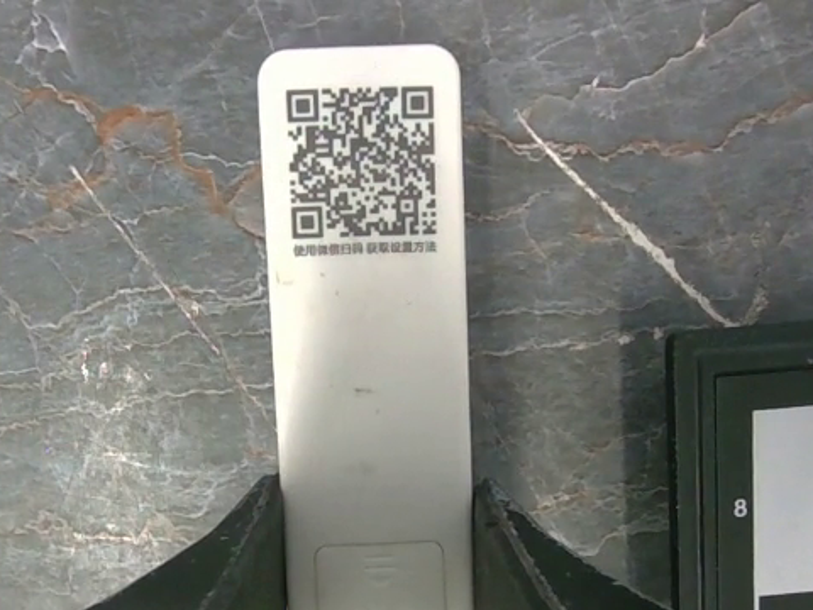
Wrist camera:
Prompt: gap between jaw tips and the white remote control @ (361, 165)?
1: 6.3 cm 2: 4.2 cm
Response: 1

